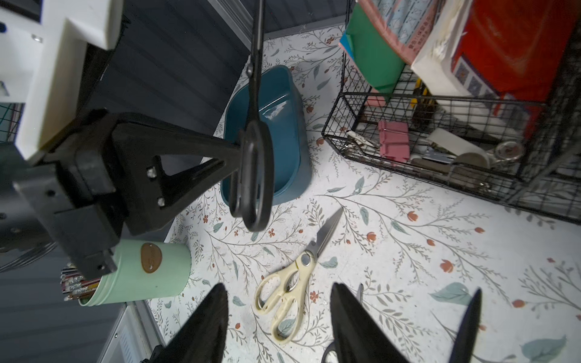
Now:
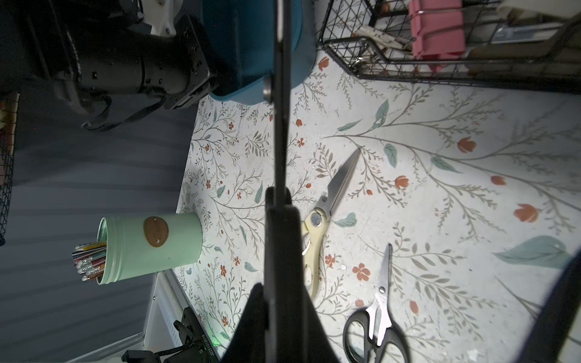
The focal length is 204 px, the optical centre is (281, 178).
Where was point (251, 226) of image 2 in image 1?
[245, 262]
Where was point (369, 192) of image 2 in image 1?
[348, 242]
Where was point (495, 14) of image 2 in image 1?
[426, 141]
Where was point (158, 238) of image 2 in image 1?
[151, 265]
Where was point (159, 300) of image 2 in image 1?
[122, 338]
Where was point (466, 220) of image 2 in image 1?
[412, 269]
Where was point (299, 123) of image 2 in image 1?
hidden
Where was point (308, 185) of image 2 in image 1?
[300, 231]
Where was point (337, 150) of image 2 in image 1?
[326, 206]
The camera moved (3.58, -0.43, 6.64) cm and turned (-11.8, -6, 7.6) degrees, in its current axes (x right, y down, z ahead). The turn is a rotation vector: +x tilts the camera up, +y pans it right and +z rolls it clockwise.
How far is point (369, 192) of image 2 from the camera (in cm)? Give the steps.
In image 1: (348, 242)
Lens distortion: small
Without the rotation = (348, 242) rotated by (11.8, 6, -7.6) degrees = (375, 189)
Shift in x = 375 − 369 = 6 px, too small to triangulate
Estimated depth ≈ 21.0 cm
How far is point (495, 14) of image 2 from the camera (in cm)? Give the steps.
In image 1: (426, 141)
Lens distortion: small, but non-square pixels can throw off triangulation
Estimated depth ≈ 15.2 cm
